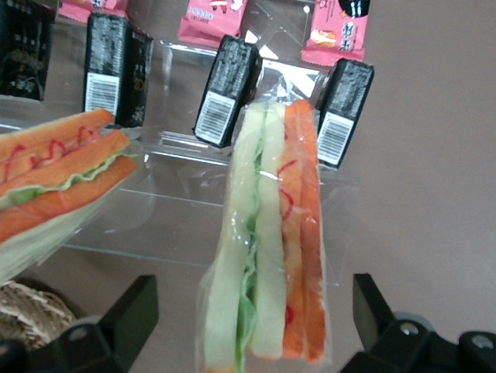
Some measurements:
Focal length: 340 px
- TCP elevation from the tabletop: 9.0 in
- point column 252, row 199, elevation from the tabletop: 8.2 in
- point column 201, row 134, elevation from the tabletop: 5.6 in
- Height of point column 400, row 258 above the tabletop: 0.0 in
